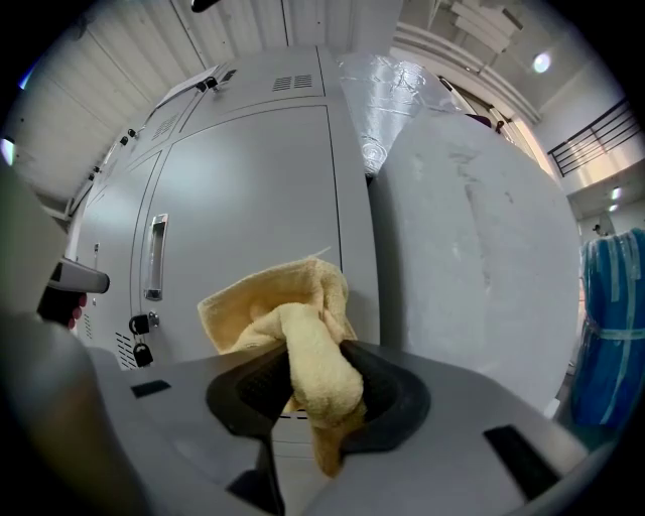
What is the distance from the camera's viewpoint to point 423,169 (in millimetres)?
99

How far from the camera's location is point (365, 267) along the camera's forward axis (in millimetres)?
130

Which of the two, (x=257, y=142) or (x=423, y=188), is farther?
(x=257, y=142)

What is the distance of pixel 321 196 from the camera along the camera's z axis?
13.8 cm

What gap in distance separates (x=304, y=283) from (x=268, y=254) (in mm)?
49

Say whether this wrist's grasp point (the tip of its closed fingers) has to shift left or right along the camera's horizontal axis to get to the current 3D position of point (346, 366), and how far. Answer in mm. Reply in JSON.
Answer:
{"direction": "right", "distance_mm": 20}

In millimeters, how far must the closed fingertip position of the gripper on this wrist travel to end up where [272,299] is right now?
40

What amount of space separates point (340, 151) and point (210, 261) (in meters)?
0.18

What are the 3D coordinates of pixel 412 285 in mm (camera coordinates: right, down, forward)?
(81, 21, 124)

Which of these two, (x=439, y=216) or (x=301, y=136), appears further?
(x=301, y=136)

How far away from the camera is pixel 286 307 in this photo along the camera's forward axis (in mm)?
98

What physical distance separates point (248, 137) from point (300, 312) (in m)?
0.21

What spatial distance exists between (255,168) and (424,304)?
210mm

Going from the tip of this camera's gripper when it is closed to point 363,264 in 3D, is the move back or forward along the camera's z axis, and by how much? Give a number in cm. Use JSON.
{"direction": "forward", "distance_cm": 2.4}

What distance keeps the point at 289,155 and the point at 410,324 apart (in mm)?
209

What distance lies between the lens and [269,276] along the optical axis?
0.11 metres

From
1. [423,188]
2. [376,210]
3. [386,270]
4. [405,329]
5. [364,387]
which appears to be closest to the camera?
[364,387]

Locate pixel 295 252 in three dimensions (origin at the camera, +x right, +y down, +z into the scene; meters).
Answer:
(-0.023, -0.008, 0.132)

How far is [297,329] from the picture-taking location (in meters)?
0.09

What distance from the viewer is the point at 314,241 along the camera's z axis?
0.13m

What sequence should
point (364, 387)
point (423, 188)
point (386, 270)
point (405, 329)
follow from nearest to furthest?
point (364, 387) → point (423, 188) → point (405, 329) → point (386, 270)

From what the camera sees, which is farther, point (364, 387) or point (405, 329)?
point (405, 329)

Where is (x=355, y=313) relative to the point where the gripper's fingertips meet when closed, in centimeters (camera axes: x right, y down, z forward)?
(3.5, -0.8, 1.9)

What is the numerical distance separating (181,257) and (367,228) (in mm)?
196

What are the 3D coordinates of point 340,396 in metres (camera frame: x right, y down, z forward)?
(0.009, 0.068, 0.062)

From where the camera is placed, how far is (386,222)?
0.16 meters

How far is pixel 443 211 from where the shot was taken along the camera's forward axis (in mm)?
87
